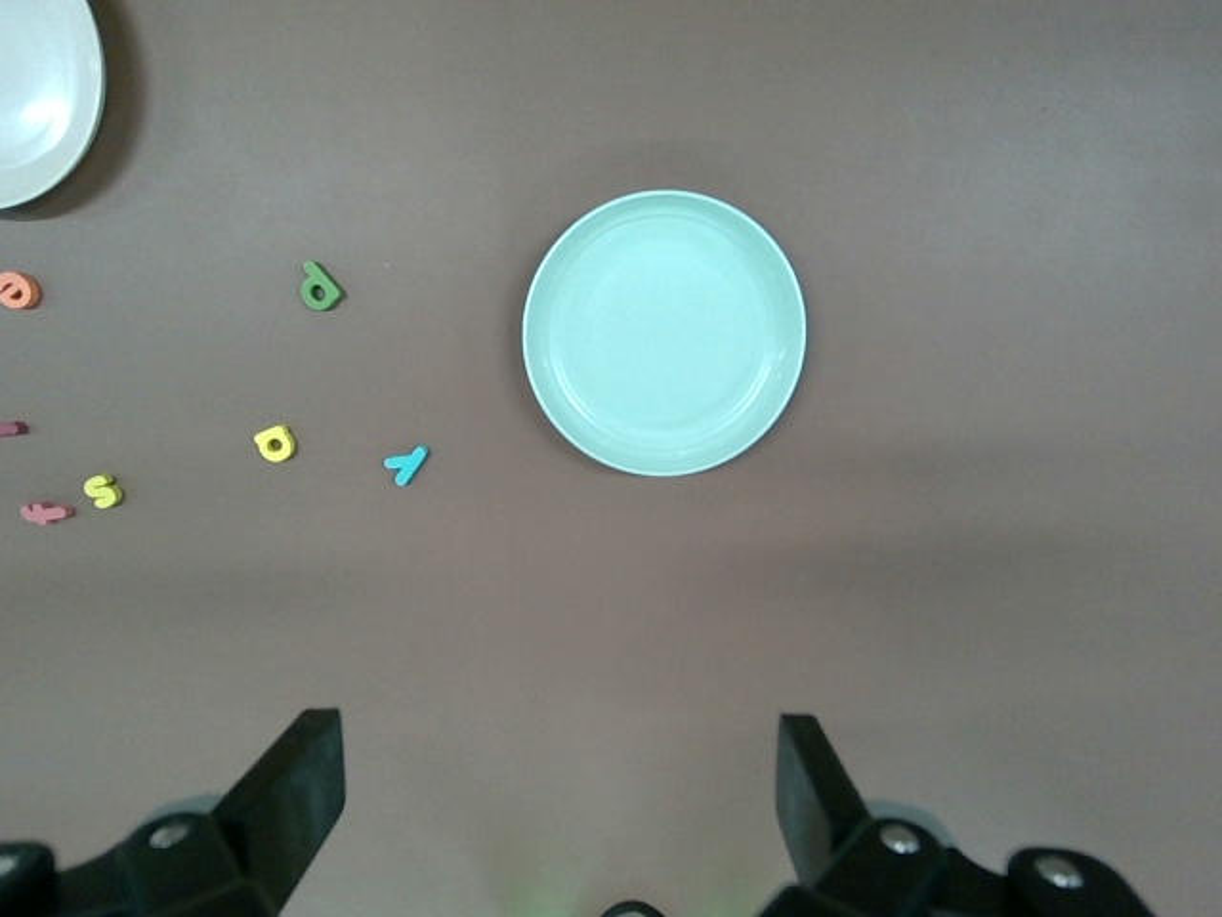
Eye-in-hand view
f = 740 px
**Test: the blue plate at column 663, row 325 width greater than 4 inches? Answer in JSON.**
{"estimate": true}

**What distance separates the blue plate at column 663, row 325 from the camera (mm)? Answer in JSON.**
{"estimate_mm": 536}

